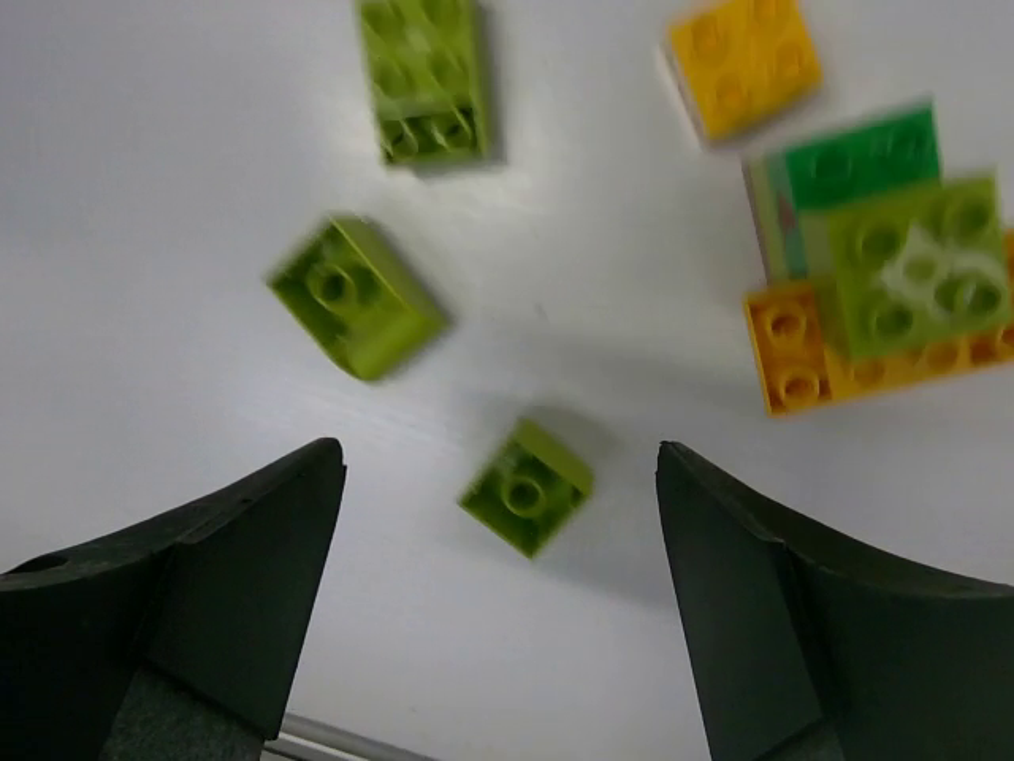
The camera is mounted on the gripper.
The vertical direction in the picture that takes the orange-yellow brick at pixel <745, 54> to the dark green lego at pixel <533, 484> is down.
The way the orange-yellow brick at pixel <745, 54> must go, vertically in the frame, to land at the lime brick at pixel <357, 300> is down.
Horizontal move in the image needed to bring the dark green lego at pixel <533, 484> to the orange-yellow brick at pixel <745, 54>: right.
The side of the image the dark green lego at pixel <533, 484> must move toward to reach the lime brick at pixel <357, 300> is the left.
